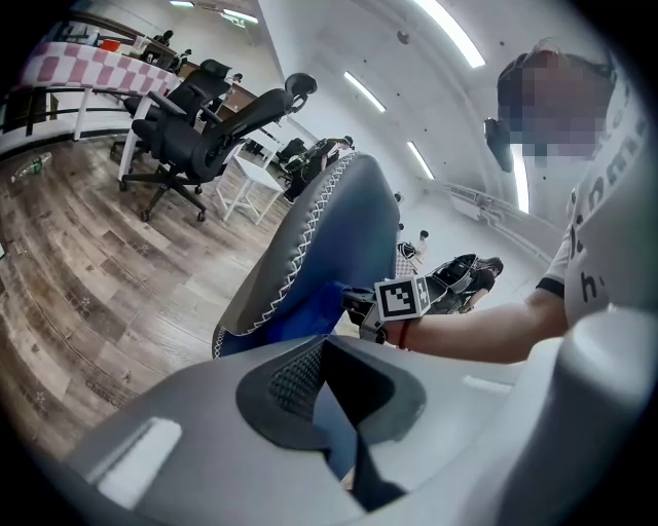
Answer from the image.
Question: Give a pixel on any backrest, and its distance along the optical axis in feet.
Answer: 355,217, 0.7 feet

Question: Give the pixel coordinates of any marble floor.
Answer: Not visible.

